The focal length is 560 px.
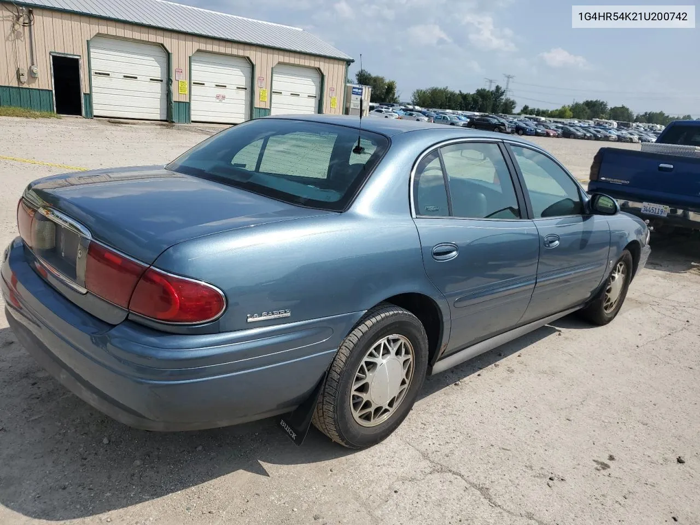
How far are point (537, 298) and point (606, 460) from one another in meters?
1.17

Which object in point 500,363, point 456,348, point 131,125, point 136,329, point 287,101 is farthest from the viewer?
point 287,101

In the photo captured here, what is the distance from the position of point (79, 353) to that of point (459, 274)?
1.91m

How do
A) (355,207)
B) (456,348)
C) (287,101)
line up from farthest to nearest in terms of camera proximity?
(287,101) > (456,348) > (355,207)

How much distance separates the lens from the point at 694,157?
23.5ft

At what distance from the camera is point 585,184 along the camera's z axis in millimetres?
14633

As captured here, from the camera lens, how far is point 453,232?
10.1 feet

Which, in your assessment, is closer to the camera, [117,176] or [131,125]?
[117,176]

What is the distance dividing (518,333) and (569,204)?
3.54 feet

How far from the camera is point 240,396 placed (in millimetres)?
2287

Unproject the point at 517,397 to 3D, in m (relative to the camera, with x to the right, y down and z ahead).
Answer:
(1.09, 0.88, 3.68)

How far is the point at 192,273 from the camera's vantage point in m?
2.11

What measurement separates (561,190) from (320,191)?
2.28 metres

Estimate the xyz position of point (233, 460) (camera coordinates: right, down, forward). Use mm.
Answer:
(-572, 971, 2766)

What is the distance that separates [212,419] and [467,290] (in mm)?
1601

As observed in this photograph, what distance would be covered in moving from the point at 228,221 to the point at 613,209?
3.24 m

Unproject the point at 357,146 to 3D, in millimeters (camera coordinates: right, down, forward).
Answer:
(43, -632, 3072)

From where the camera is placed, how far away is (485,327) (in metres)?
3.54

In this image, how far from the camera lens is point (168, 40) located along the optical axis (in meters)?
23.3

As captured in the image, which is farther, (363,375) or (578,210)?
(578,210)

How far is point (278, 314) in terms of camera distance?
231cm

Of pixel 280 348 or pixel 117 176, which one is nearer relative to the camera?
pixel 280 348

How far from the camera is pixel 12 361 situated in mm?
3422
